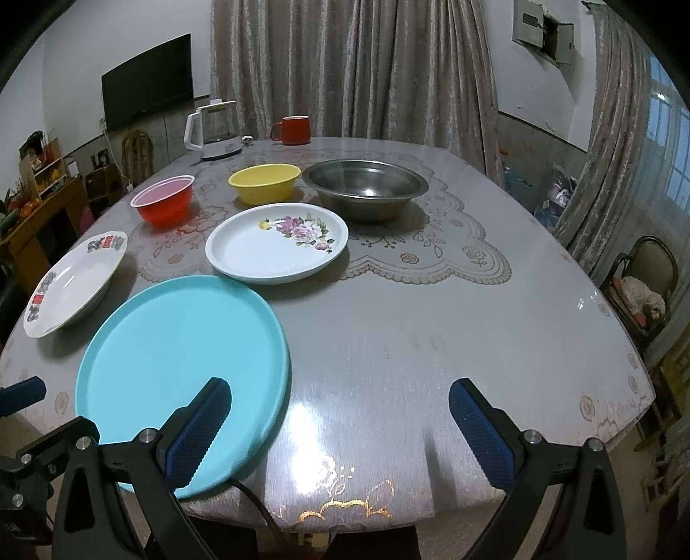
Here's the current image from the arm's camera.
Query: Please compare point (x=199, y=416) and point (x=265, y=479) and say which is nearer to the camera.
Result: point (x=199, y=416)
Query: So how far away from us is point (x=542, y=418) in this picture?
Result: approximately 158 mm
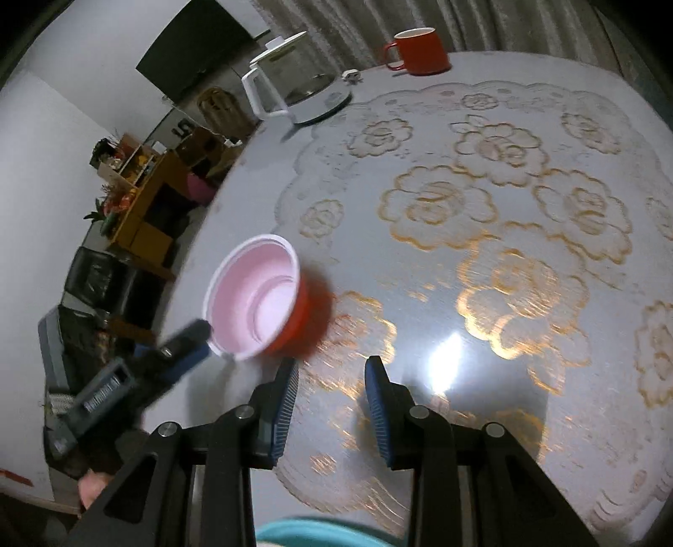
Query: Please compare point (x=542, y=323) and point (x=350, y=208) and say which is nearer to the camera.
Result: point (x=542, y=323)
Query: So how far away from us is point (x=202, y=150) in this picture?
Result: approximately 1923 mm
